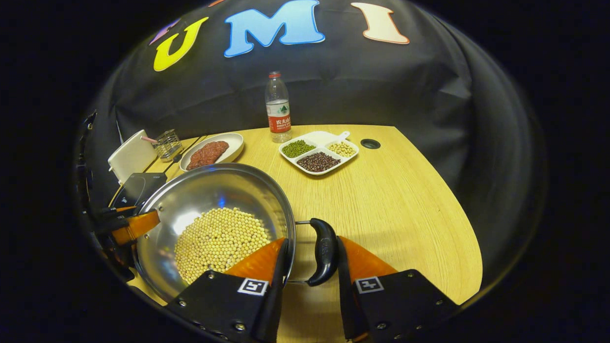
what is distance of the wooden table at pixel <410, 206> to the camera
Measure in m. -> 0.213 meters
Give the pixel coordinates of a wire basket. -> not in this picture
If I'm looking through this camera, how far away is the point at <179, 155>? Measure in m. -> 0.412 meters
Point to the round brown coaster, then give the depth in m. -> not in frame
